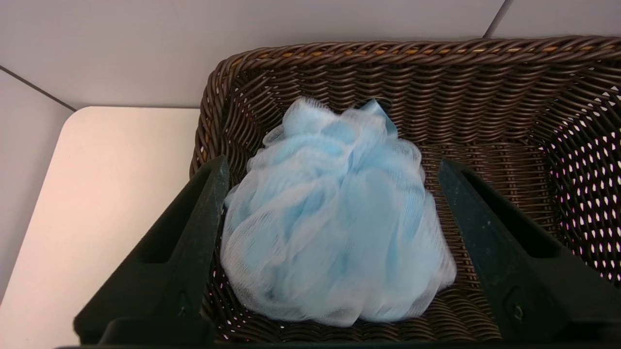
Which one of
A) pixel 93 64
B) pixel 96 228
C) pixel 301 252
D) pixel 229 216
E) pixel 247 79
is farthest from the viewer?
pixel 96 228

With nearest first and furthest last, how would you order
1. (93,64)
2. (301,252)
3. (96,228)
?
(301,252) → (93,64) → (96,228)

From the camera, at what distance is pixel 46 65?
281mm

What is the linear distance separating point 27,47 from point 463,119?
1.197 feet

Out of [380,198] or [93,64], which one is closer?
[380,198]

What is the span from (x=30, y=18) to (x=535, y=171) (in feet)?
1.354

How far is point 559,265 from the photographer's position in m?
0.073

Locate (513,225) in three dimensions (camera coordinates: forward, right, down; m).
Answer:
(0.090, 0.059, 0.014)

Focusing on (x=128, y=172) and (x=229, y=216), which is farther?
(x=128, y=172)

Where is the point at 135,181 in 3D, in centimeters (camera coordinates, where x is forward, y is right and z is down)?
(31.8, -17.8, 0.5)

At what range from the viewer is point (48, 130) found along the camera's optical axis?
332 millimetres

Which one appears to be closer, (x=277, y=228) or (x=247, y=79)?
(x=277, y=228)

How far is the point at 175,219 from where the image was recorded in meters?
0.088

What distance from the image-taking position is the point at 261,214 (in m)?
0.153

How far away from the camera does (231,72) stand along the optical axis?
21.4cm

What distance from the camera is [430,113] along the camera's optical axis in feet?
0.815

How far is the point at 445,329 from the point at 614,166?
0.161 metres

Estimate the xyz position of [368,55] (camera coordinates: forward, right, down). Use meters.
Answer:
(0.204, 0.039, -0.079)

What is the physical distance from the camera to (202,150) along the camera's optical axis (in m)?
0.197

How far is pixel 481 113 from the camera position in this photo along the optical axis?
24.7cm

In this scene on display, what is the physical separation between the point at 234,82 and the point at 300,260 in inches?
5.19

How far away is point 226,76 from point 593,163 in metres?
0.270

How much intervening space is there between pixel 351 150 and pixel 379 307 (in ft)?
0.263
